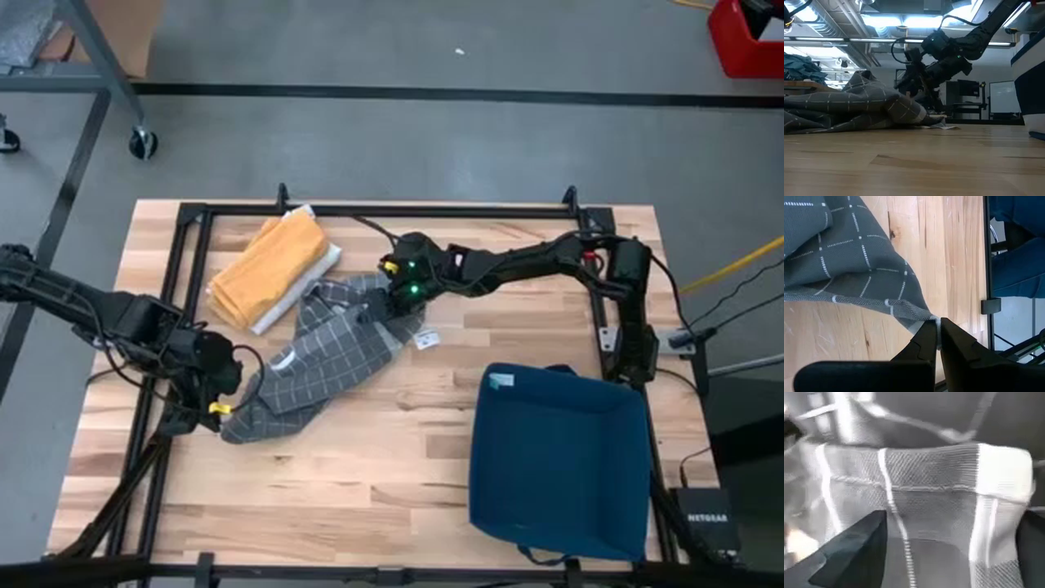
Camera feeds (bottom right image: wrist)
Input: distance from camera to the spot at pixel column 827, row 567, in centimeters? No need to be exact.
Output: Close to 6 centimeters.
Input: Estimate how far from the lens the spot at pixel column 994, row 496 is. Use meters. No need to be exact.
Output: Roughly 0.10 meters.
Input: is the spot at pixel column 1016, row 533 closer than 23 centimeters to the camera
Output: Yes.
